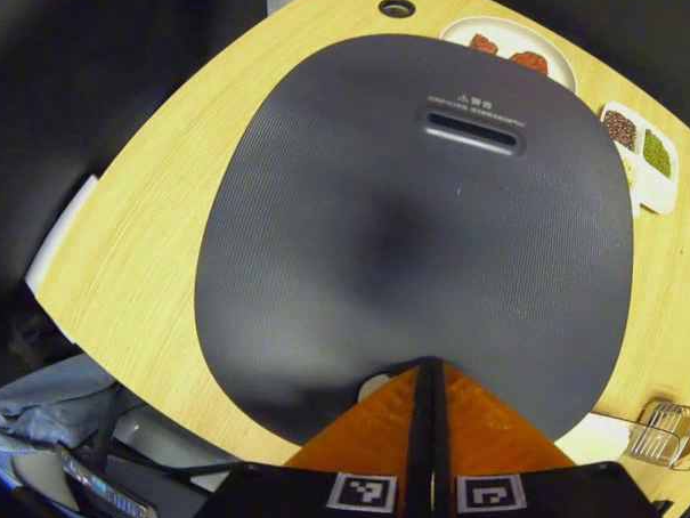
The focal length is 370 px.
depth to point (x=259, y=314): 155 mm
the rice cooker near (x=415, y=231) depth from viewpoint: 160 mm
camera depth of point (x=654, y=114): 386 mm
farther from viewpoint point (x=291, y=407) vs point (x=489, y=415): Point (x=291, y=407)
